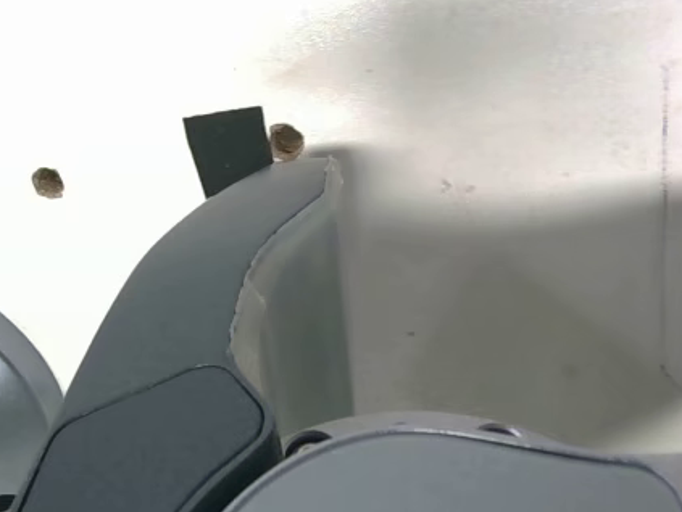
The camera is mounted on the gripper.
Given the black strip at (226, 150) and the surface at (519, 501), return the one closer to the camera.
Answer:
surface at (519, 501)
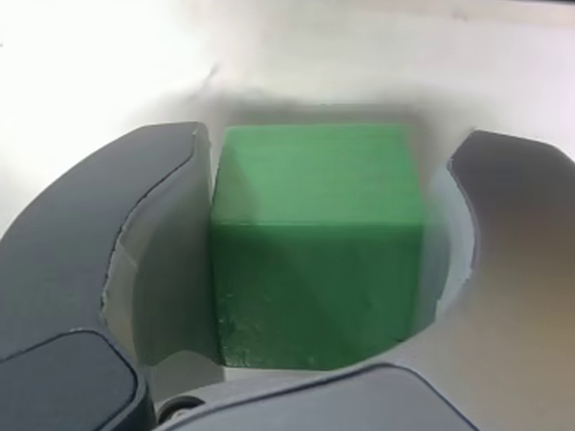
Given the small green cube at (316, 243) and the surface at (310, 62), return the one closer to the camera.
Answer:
small green cube at (316, 243)
